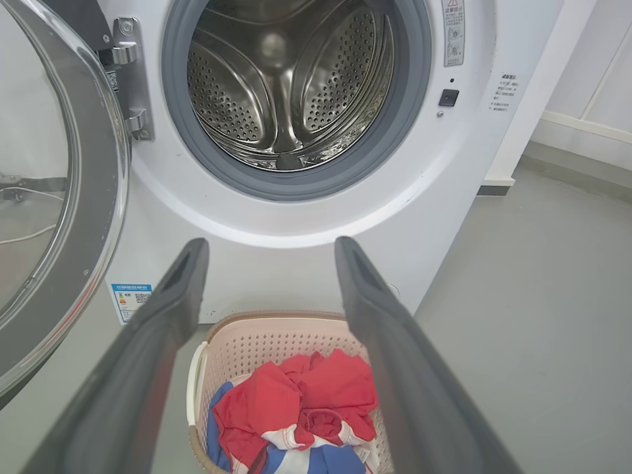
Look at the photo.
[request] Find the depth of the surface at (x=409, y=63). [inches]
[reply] 17 in.
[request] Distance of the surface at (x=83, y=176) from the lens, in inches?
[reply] 11 in.
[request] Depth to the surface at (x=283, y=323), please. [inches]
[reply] 21 in.
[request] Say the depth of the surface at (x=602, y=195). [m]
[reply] 1.46 m.
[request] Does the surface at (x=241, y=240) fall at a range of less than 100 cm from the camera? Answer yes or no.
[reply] Yes.
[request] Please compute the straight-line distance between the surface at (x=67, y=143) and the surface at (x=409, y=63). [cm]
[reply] 40 cm.
